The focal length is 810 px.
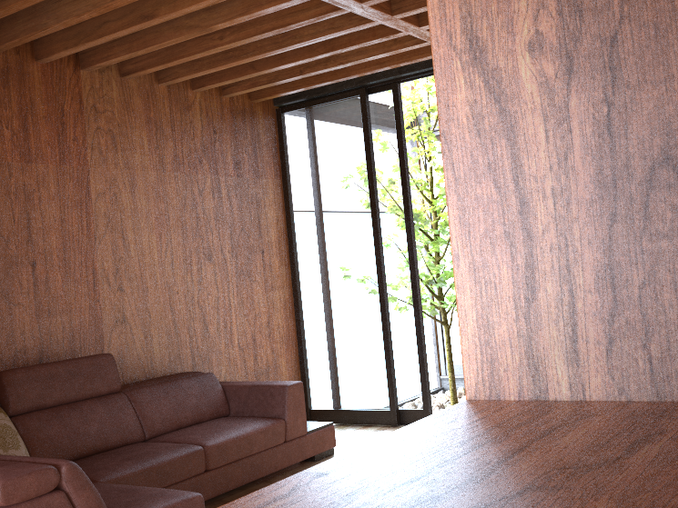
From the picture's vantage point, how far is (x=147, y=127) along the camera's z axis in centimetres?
482

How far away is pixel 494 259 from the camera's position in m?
0.81

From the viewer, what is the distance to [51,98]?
169 inches

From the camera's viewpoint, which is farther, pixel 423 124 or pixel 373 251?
pixel 423 124

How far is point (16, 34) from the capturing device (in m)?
3.85

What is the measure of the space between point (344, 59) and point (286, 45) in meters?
0.56

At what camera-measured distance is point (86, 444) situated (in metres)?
3.82

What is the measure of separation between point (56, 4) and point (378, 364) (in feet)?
9.79

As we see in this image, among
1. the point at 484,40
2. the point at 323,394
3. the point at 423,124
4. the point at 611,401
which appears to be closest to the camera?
the point at 611,401

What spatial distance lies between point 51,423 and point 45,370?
0.27m

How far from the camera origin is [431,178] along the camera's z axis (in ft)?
20.7

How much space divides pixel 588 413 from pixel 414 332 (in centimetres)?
464

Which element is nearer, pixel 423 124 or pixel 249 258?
pixel 249 258

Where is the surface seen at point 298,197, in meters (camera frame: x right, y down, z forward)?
(-0.28, -0.40, 5.76)

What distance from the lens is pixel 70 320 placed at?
14.0ft

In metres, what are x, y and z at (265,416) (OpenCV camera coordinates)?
(-0.40, 0.90, 4.47)

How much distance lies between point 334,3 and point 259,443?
7.28ft

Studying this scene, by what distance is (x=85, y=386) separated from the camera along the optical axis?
4.00 meters

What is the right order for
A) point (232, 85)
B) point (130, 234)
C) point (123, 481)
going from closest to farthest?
point (123, 481) → point (130, 234) → point (232, 85)

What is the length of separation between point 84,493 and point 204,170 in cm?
290

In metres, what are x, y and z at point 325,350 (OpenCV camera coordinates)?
(-0.09, 0.68, 5.67)

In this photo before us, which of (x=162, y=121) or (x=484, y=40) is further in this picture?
(x=162, y=121)

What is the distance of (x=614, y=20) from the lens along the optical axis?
732 millimetres
